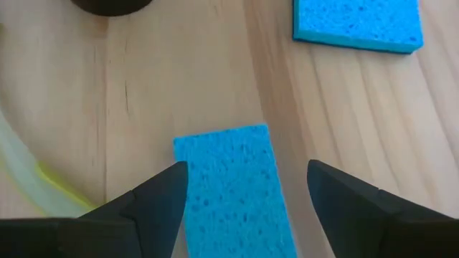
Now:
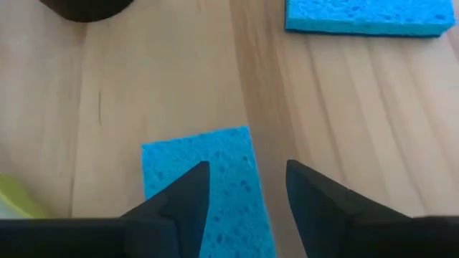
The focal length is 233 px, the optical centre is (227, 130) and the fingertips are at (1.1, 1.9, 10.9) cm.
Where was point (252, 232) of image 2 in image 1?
[271, 212]
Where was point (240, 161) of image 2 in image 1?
[260, 154]
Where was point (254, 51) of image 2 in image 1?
[266, 54]
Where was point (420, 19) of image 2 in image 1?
[399, 40]
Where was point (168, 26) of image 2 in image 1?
[188, 27]
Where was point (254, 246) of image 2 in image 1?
[274, 223]
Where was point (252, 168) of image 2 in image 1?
[270, 159]
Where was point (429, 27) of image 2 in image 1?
[405, 46]
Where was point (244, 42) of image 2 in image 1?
[258, 46]
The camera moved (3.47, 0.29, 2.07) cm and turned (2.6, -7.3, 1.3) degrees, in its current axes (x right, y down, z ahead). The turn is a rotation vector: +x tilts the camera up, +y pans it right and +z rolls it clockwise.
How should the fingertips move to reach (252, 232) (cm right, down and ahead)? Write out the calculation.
In image 1: (271, 212)
Lens distortion: small
With the camera's turn undone = (271, 212) rotated by (-2.6, 7.3, -1.3) degrees = (306, 226)
Parallax in x = 306 − 252 = 54 px
Pixels from centre = 306 − 227 = 79 px
Depth = (focal length × move right − pixels from centre × move ahead) / parallax = (233 × 3.47 − 79 × 2.07) / 54 = (808.51 − 163.53) / 54 = 644.98 / 54 = 11.9 cm
Right of the camera = (x − centre x) × depth / focal length = (252 − 227) × 11.9 / 233 = 1.3 cm
Down from the camera = (y − centre y) × depth / focal length = (232 − 130) × 11.9 / 233 = 5.2 cm
Offset = (right, down, depth) − fingertips = (1.3, 5.2, 11.9) − (1.1, 1.9, 10.9) = (0.2, 3.3, 1.0) cm
Would closing now pinch that exact spot? no
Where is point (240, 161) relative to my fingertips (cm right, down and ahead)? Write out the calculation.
In image 1: (260, 154)
Lens distortion: small
With the camera's turn undone = (260, 154) rotated by (-2.6, 7.3, -1.3) degrees = (292, 164)
Parallax in x = 292 − 240 = 52 px
Pixels from centre = 292 − 227 = 65 px
Depth = (focal length × move right − pixels from centre × move ahead) / parallax = (233 × 3.47 − 65 × 2.07) / 52 = (808.51 − 134.55) / 52 = 673.96 / 52 = 13.0 cm
Right of the camera = (x − centre x) × depth / focal length = (240 − 227) × 13.0 / 233 = 0.7 cm
Down from the camera = (y − centre y) × depth / focal length = (161 − 130) × 13.0 / 233 = 1.7 cm
Offset = (right, down, depth) − fingertips = (0.7, 1.7, 13.0) − (1.1, 1.9, 10.9) = (-0.4, -0.2, 2.1) cm
Would closing now pinch that exact spot? no
